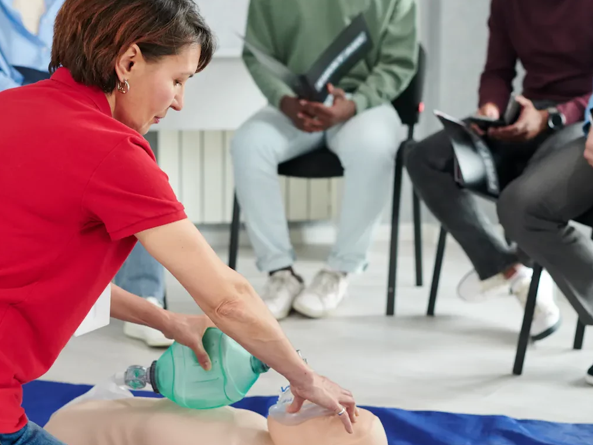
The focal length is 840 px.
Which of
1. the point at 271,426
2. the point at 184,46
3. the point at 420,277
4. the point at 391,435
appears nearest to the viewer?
the point at 184,46

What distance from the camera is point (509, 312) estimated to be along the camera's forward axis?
2683 millimetres

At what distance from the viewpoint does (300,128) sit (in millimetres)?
2603

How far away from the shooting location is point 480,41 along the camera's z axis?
3.75 m

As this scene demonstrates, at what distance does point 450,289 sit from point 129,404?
184 cm

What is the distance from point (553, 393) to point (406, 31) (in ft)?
4.27

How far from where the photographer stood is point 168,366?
138 centimetres

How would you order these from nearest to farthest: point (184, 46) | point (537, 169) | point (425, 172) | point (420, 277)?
point (184, 46), point (537, 169), point (425, 172), point (420, 277)

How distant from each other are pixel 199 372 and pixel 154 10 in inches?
23.6

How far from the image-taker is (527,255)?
2.34m

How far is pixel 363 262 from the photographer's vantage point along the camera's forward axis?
2.64m

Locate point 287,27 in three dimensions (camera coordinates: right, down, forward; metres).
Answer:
(-0.03, -0.65, 2.80)

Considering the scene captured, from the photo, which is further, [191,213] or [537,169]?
[191,213]

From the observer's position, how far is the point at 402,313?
8.77 feet

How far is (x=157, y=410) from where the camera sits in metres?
1.29

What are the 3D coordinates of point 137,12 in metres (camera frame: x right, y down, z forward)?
(-0.19, -0.26, 1.02)

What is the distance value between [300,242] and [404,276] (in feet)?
2.52

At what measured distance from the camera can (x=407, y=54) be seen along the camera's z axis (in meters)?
2.71

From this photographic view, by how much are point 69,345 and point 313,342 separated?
0.68m

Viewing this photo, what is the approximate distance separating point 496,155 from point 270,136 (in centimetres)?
68

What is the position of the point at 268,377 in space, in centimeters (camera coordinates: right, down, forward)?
(-7, 38, 205)

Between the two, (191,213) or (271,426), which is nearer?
(271,426)

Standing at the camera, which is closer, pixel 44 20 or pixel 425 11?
pixel 44 20
